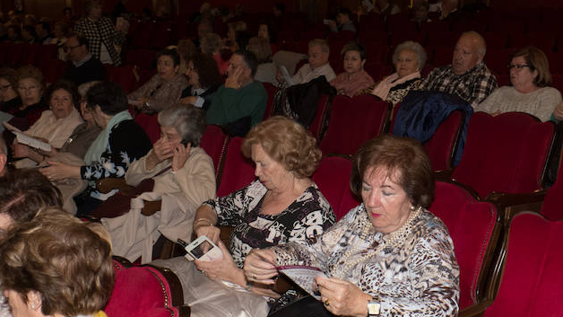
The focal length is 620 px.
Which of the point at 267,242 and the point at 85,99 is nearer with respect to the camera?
the point at 267,242

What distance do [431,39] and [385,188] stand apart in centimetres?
677

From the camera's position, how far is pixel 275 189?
2501 millimetres

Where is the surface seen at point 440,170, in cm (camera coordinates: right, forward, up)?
(91, 353, -7)

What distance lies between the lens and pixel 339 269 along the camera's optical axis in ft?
6.74

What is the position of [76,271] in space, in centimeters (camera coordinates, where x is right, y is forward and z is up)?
(-48, 149, -26)

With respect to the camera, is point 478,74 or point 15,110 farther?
point 15,110

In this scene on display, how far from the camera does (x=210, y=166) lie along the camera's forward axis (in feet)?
10.4

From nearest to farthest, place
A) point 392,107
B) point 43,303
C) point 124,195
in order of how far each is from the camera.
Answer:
point 43,303 → point 124,195 → point 392,107

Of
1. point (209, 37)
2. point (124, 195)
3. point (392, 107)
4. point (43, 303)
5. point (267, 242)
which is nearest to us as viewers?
point (43, 303)

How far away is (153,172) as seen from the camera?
3.26 m

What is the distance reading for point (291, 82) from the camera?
5.37m

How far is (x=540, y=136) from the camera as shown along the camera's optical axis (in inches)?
121

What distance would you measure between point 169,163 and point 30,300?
1754mm

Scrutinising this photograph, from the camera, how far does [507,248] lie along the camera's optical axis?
1.88 metres

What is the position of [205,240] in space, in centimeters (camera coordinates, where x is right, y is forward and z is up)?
(-27, 228, -30)

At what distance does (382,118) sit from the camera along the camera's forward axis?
3928 mm

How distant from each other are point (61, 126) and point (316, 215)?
2545 mm

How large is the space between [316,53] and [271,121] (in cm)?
312

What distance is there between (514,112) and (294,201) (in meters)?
1.50

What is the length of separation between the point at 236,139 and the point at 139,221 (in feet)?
2.34

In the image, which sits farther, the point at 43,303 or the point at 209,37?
the point at 209,37

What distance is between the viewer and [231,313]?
6.64ft
